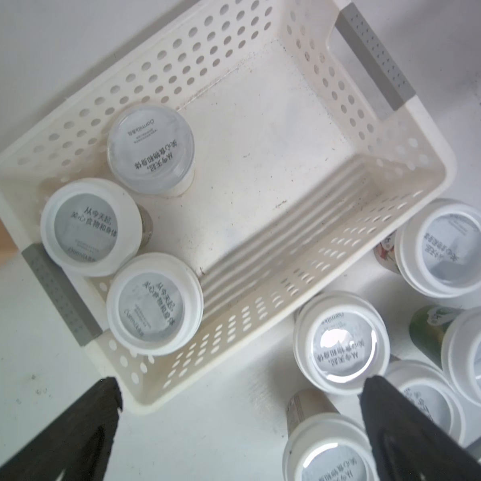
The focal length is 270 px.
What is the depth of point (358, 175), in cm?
27.6
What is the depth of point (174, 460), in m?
0.27
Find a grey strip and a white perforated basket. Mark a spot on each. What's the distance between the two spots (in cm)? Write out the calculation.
Grey strip: at (83, 326), depth ~ 19.4 cm
White perforated basket: at (313, 176), depth ~ 27.6 cm
Gap in the image plane ~ 22.1 cm
Depth gap = 27.6 - 19.4 = 8.2 cm
Straight-line distance = sqrt(gap in the image plane**2 + depth gap**2) = sqrt(22.1**2 + 8.2**2) = 23.6 cm
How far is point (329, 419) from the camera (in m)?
0.21
